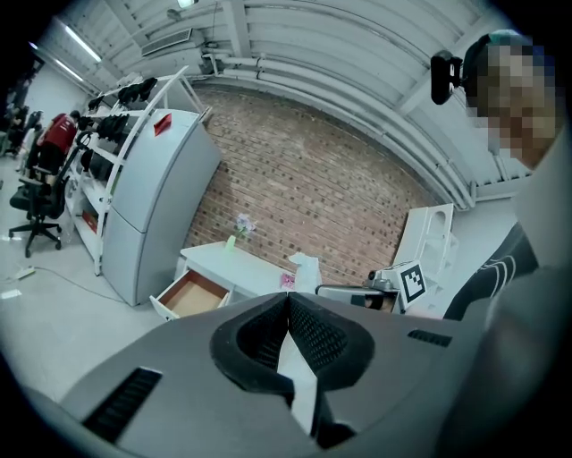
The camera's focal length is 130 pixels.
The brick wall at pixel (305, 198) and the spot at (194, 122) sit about 1.12 m from each other.
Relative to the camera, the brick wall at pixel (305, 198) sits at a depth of 1.34 m.
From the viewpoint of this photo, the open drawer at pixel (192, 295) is 0.70 m away.
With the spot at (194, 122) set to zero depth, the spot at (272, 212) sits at 0.66 m.
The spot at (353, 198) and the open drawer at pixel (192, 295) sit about 1.65 m from each other.
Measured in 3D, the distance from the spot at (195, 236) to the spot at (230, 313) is 1.52 m.
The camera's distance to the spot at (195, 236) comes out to 1.27 m.
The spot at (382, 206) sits 1.38 m from the camera.
